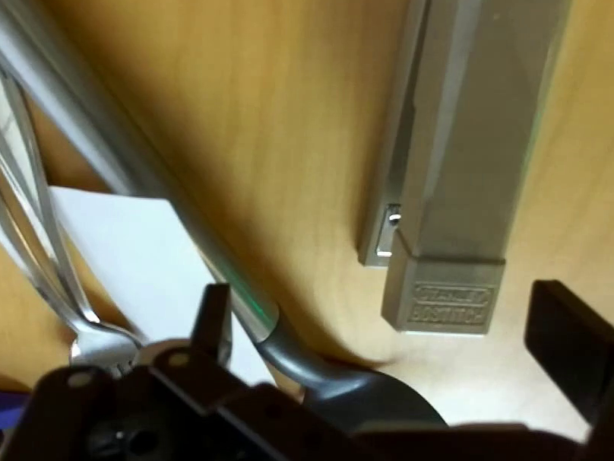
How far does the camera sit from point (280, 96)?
7.71 inches

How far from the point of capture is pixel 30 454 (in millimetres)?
85

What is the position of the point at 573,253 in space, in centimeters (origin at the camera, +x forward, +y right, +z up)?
(24.0, 11.1, -1.0)

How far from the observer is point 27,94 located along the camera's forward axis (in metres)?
0.190

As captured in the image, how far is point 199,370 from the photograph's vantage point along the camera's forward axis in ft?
0.359

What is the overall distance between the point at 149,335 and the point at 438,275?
148 mm

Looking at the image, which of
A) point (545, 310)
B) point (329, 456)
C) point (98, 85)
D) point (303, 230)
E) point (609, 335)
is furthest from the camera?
point (303, 230)

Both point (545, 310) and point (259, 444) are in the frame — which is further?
point (545, 310)

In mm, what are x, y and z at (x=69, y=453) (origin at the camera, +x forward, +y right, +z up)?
(85, -37, -35)

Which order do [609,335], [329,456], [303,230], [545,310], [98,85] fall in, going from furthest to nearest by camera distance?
[303,230] → [98,85] → [545,310] → [609,335] → [329,456]

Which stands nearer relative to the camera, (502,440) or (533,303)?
(502,440)

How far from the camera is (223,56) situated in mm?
187

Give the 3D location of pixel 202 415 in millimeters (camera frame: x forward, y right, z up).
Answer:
(96, -18, -32)

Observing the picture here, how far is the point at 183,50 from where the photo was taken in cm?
18.5

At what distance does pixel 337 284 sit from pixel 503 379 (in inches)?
4.23

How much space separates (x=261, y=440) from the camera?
3.30 inches

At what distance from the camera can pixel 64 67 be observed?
168mm

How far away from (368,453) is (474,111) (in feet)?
0.342

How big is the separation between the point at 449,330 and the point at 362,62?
94mm

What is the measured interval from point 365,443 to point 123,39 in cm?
15.2

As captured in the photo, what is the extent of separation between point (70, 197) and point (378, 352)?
158 mm

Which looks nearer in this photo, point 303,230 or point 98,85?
point 98,85

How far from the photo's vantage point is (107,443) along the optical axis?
0.347 feet
